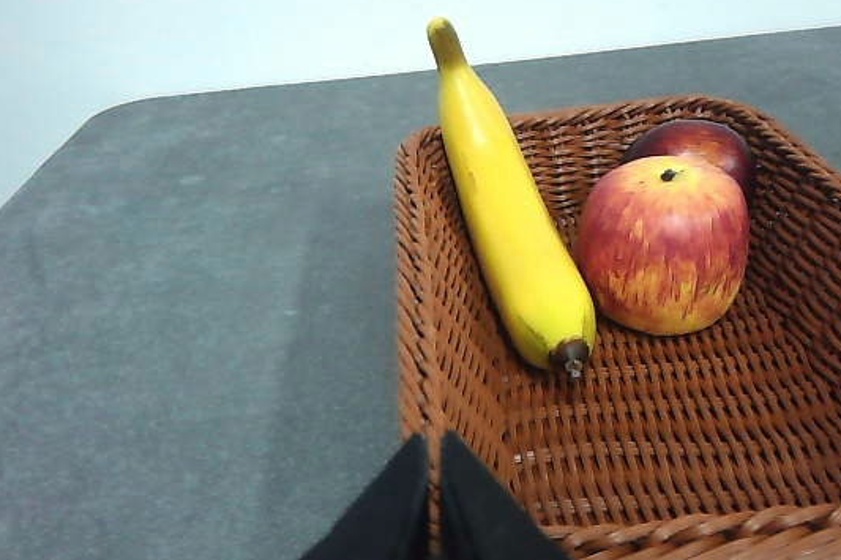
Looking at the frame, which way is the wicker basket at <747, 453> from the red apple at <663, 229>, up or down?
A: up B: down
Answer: B
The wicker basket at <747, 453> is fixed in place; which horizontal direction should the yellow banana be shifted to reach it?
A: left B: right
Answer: B
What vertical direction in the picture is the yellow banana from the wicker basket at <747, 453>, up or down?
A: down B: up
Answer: B
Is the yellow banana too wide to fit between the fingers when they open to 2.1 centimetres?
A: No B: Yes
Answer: B
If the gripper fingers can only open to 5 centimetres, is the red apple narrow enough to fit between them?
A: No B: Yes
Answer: A
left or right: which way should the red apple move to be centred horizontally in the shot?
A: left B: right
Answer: A
